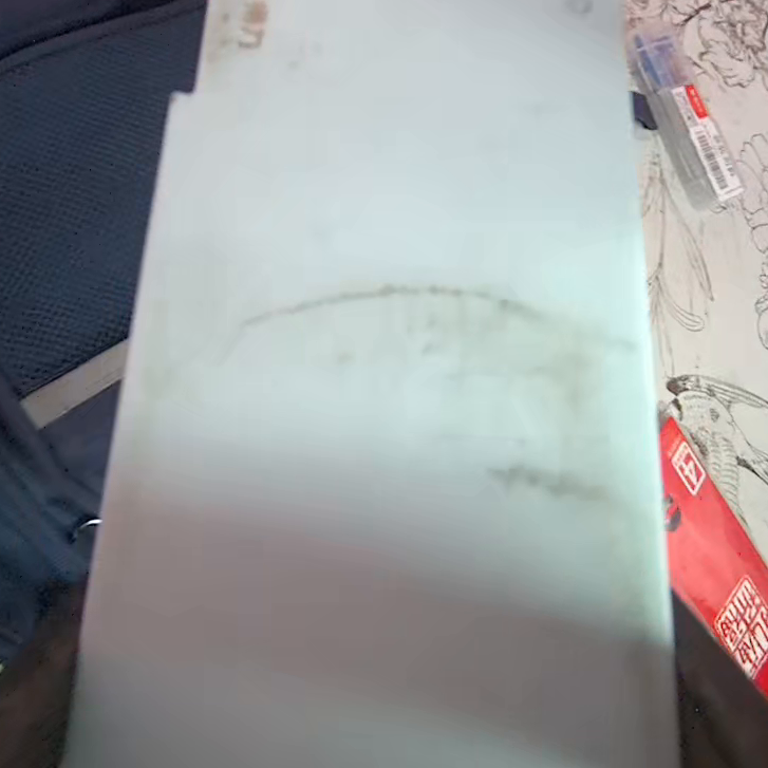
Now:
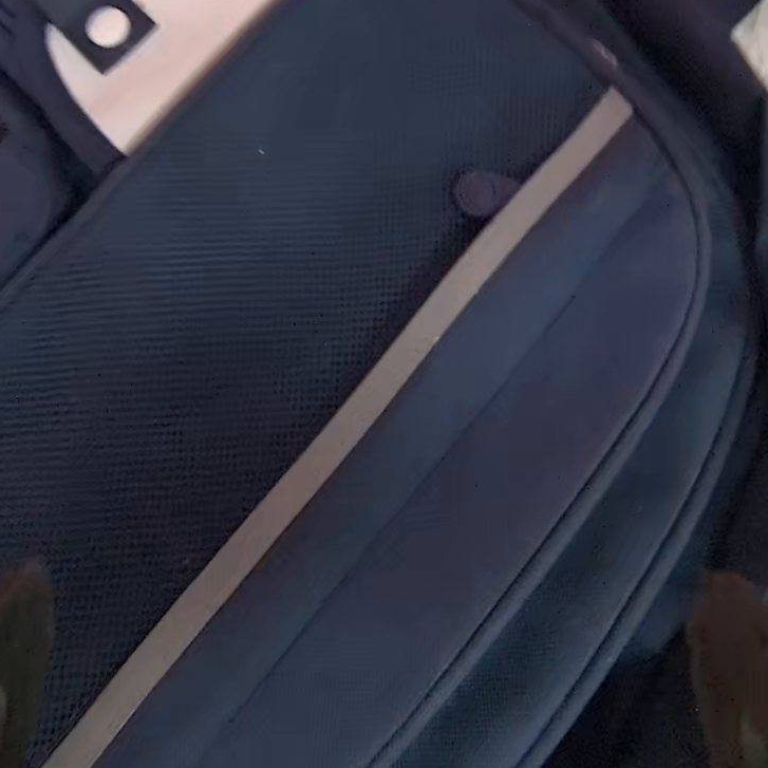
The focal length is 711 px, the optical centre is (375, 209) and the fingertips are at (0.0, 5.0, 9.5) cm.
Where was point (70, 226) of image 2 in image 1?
[138, 17]
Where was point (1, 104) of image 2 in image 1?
out of view
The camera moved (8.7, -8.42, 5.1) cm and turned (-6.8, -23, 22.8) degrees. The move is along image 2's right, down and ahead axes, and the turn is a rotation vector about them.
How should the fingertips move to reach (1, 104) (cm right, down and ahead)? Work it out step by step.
In image 1: out of view, so can't triangulate
Depth by eye ≈ 23.5 cm
Right of the camera ≈ -12.3 cm
Down from the camera ≈ -3.3 cm
Offset = (right, down, depth) - fingertips = (-12.3, -3.3, 23.5) - (0.0, 5.0, 9.5) = (-12.3, -8.3, 14.0) cm
If I closed now, would that point be between the fingertips? no
